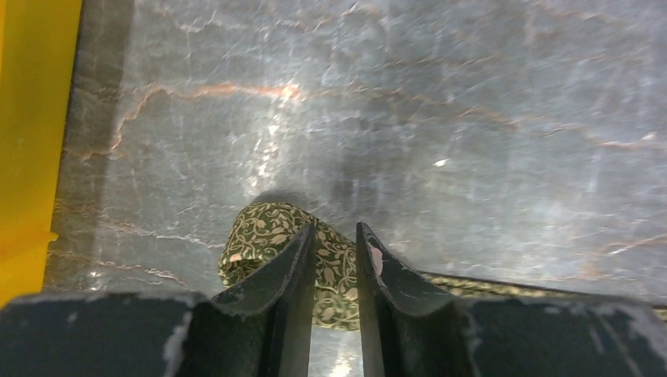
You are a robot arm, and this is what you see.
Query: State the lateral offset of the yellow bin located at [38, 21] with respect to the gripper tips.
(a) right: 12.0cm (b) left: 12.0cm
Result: (b) left: 12.0cm
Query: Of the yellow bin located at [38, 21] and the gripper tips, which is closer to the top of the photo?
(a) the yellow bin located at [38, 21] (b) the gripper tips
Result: (a) the yellow bin located at [38, 21]
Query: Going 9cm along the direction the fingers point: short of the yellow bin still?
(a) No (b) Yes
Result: (a) No
